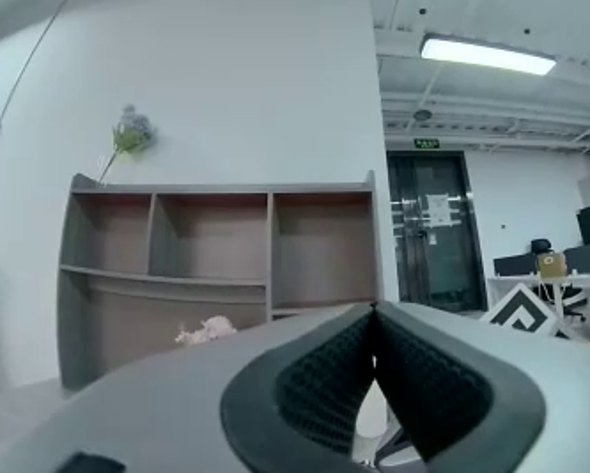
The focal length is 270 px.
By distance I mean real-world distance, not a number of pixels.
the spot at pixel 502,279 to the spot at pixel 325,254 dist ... 3.09 meters
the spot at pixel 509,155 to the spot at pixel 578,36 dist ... 2.23 meters
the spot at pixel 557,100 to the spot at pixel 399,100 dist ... 2.11 meters
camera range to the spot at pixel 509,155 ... 3.06 meters
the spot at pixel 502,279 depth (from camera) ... 2.65 meters
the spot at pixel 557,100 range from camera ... 1.89 meters
